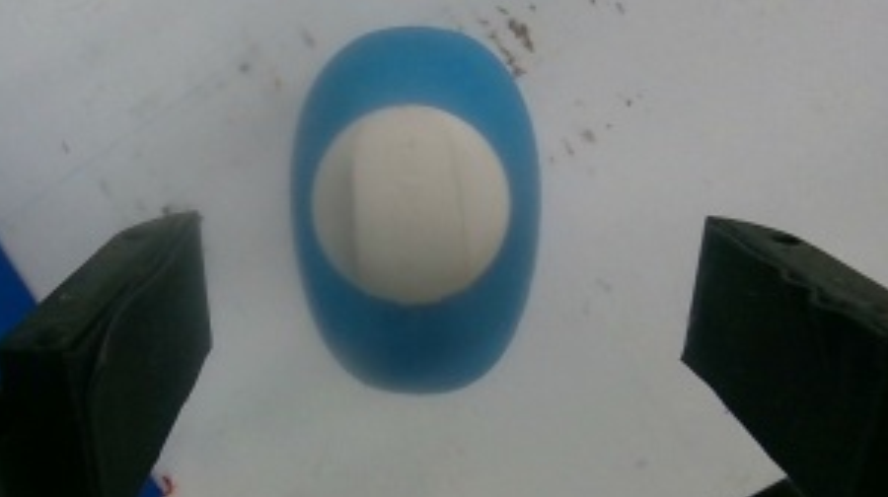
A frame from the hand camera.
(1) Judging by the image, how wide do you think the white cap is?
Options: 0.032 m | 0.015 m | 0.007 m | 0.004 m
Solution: 0.032 m
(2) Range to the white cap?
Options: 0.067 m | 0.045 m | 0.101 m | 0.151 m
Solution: 0.101 m
